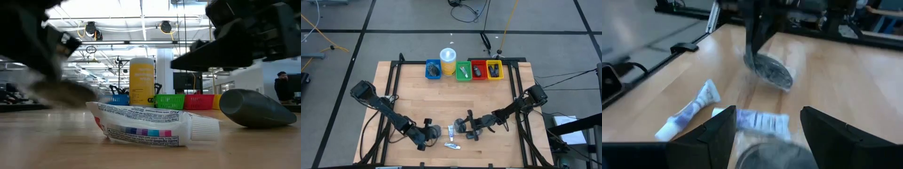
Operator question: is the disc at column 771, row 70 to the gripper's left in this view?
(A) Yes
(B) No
(B)
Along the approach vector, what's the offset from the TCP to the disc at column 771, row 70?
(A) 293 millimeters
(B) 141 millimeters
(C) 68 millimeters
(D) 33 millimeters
(B)
